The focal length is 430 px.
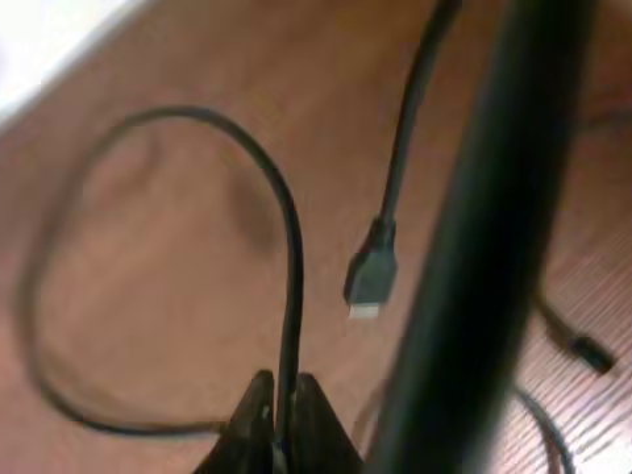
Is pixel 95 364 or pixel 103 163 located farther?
pixel 103 163

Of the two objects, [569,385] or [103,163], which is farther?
[103,163]

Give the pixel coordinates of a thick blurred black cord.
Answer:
(491,224)

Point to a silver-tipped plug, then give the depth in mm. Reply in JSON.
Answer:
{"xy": [369, 279], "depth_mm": 290}

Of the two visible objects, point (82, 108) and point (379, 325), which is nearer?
point (379, 325)

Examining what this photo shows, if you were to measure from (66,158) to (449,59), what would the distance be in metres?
0.292

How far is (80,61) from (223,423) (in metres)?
0.282

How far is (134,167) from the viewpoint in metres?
0.304

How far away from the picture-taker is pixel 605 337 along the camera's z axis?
0.937 ft

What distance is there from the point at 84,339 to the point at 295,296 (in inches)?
5.82

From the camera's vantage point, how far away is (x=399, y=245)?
0.295m

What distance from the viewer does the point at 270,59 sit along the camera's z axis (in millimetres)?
319

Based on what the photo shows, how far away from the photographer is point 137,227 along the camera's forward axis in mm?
296

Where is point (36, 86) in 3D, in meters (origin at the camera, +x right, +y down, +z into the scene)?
(-0.203, -0.110, 0.296)

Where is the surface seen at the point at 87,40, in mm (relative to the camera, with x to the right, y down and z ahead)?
(-166, -143, 299)

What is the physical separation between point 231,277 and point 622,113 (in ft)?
0.975

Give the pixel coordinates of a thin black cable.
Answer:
(291,250)

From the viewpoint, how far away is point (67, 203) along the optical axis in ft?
0.982

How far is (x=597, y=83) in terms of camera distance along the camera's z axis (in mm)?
316

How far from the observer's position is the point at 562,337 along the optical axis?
285 mm
